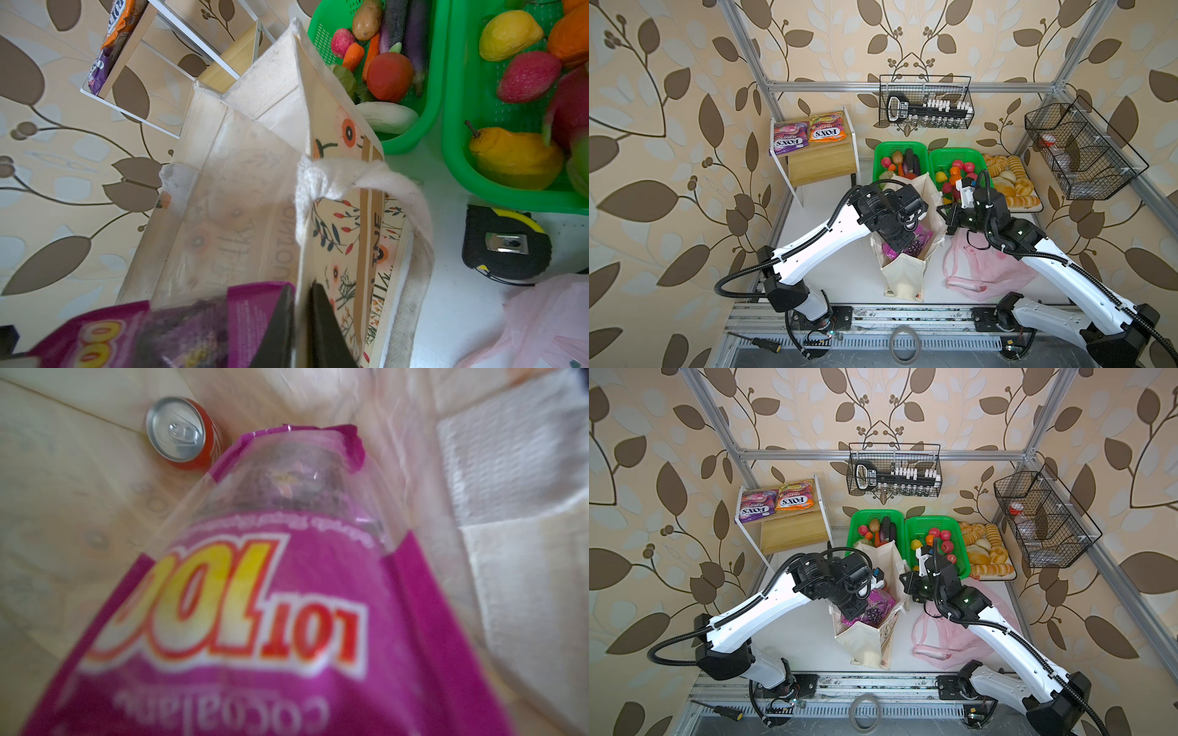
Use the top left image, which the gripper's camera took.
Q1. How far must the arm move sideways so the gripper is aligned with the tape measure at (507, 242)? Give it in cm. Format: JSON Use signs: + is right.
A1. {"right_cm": 22.1}

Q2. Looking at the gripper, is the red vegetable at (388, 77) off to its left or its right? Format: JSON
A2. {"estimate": "right"}

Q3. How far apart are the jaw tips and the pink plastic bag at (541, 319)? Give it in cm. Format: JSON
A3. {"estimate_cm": 28.6}

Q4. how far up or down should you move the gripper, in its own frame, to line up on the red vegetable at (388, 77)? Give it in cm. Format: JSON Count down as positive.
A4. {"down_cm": -7.6}

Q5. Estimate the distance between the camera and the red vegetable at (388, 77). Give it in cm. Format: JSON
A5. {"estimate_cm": 33.0}

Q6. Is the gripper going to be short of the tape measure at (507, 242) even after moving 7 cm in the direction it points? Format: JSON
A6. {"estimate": true}

